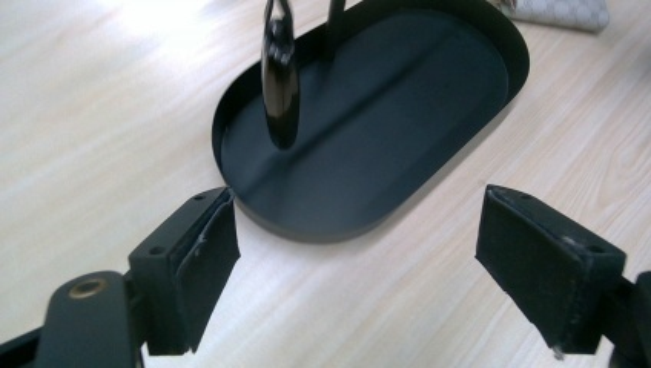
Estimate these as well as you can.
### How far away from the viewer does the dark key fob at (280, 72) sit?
~17.2cm

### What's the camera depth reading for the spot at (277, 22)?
~15.8cm

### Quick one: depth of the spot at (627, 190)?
~27.6cm

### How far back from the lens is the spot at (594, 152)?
~28.8cm

